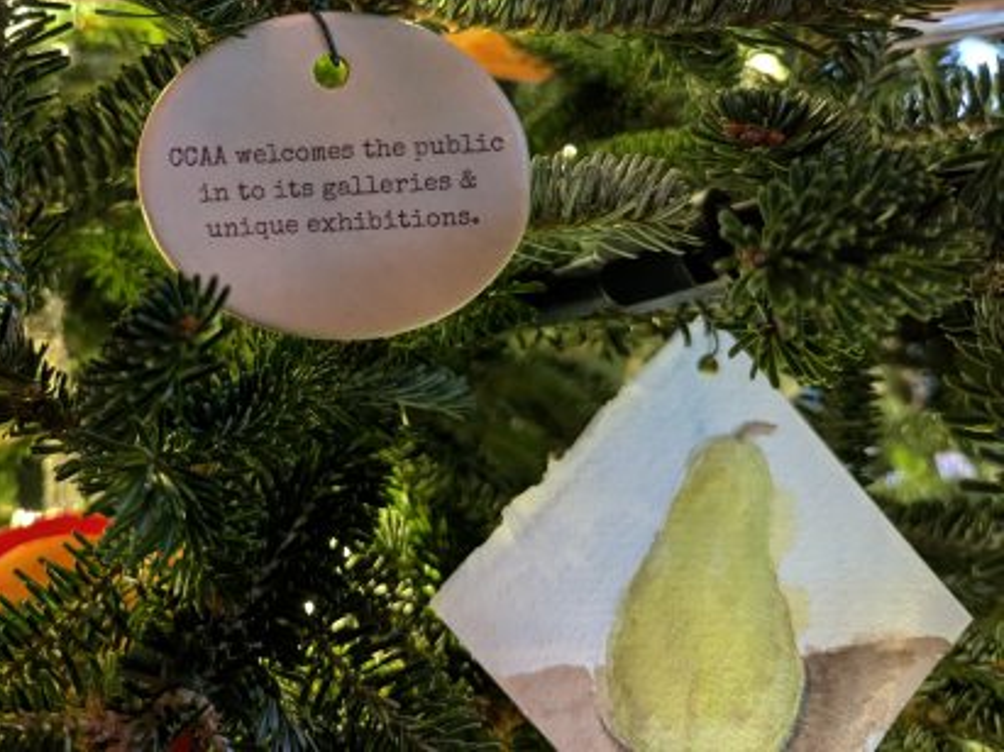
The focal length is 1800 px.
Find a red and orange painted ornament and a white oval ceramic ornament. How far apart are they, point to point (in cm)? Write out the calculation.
Red and orange painted ornament: at (10, 560), depth ≈ 44.0 cm
White oval ceramic ornament: at (338, 174), depth ≈ 34.7 cm
Offset across the image ≈ 12.0 cm
Depth offset = 44.0 - 34.7 = 9.3 cm
Total distance = √(offset across the image² + depth offset²) = √(12.0² + 9.3²) = 15.2 cm
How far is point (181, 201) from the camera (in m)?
0.34
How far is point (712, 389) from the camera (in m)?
0.42
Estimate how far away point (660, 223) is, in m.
0.37
